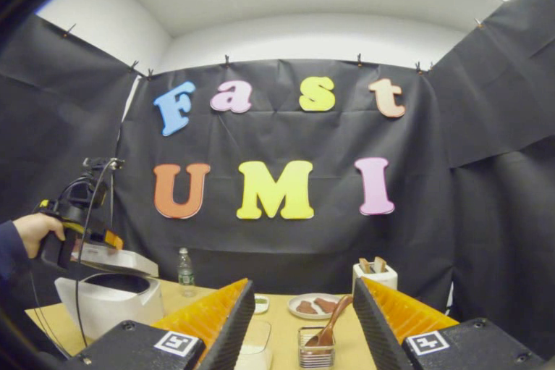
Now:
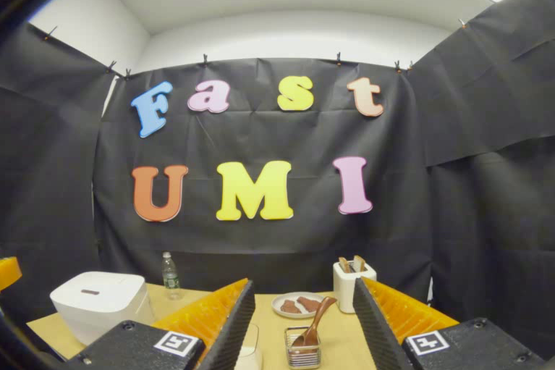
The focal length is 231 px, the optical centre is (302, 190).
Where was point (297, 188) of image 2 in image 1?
[319, 188]
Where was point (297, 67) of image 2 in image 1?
[318, 68]
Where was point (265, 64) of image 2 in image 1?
[287, 65]
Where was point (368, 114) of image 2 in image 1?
[390, 114]
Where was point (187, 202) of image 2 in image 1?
[208, 200]
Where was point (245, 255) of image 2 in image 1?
[265, 254]
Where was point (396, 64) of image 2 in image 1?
[416, 66]
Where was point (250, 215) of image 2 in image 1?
[270, 214]
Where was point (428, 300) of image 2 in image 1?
[447, 304]
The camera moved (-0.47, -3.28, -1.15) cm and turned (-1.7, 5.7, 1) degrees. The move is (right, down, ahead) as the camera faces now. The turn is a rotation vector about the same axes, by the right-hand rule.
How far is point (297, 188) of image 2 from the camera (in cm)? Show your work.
Same point in image 1: (319, 188)
Lens distortion: small
Without the rotation = (319, 188) rotated by (1.7, -5.7, -1) degrees = (296, 181)
Disparity in y = 181 − 188 = -7 px, too small to triangulate
Depth ≈ 111.3 cm
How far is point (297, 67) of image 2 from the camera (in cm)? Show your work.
Same point in image 1: (318, 68)
Lens distortion: too large to triangulate
Depth ≈ 122.6 cm
